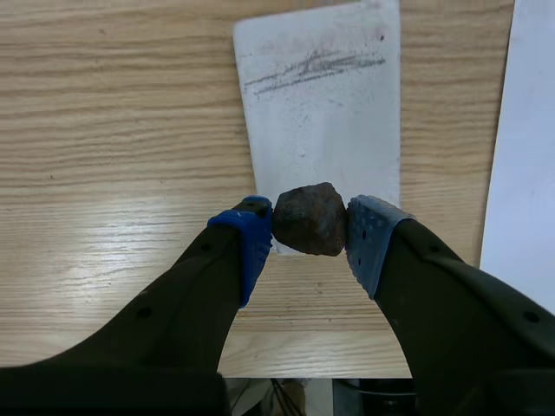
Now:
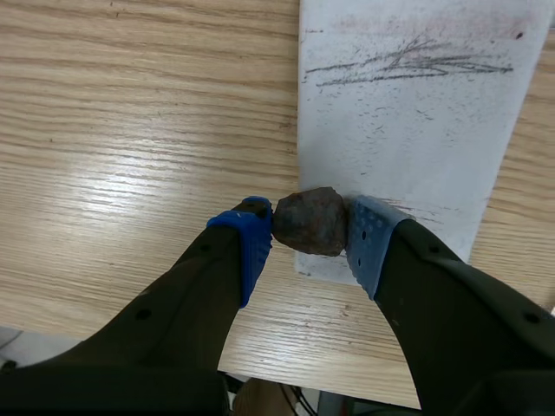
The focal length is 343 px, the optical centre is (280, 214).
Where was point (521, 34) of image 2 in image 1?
[383, 36]
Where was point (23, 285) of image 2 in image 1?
[27, 323]
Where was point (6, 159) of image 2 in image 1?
[12, 201]
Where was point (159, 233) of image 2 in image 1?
[150, 245]
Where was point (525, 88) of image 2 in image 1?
[398, 73]
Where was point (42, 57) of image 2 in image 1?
[44, 110]
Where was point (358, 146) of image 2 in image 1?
[294, 134]
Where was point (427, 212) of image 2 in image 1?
[358, 178]
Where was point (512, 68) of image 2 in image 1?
[385, 60]
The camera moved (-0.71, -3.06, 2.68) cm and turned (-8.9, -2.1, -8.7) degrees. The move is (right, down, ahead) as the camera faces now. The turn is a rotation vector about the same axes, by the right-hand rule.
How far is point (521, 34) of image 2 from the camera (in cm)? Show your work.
Same point in image 1: (383, 36)
Lens distortion: small
Corrected for the turn = (383, 36) rotated by (8.9, 2.1, 8.7) degrees = (441, -20)
Shift in x = 441 − 521 = -80 px
Pixels from centre = 441 − 280 = 161 px
Depth = (focal length × move right − pixels from centre × move ahead) ÷ shift = (343 × (-0.71) − 161 × 2.68) ÷ (-80) = (-243.53 − 431.48) ÷ (-80) = -675.01 ÷ (-80) = 8.4 cm
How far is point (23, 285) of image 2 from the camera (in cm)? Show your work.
Same point in image 1: (27, 323)
Lens distortion: small
Corrected for the turn = (27, 323) rotated by (8.9, 2.1, 8.7) degrees = (44, 229)
Shift in y = 229 − 285 = -56 px
Pixels from centre = 229 − 214 = 15 px
Depth = (focal length × move down − pixels from centre × move ahead) ÷ shift = (343 × (-3.06) − 15 × 2.68) ÷ (-56) = (-1049.58 − 40.2) ÷ (-56) = -1089.78 ÷ (-56) = 19.5 cm
